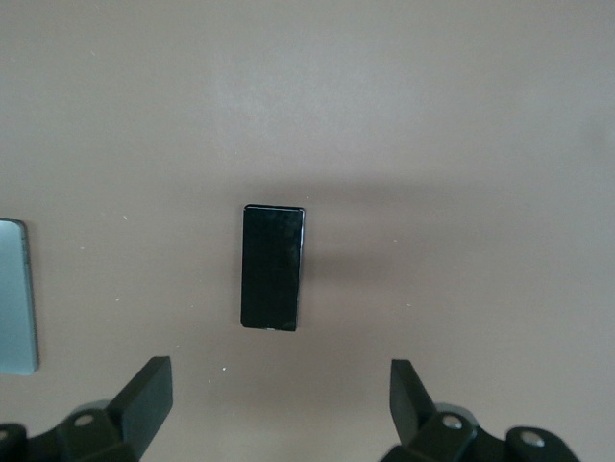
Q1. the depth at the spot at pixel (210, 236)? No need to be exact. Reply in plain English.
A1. The distance from the camera to the spot at pixel (210, 236) is 457 mm.

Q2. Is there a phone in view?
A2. yep

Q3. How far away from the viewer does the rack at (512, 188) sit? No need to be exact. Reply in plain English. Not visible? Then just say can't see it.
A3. can't see it

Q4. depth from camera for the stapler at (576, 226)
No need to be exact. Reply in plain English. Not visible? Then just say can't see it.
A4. can't see it

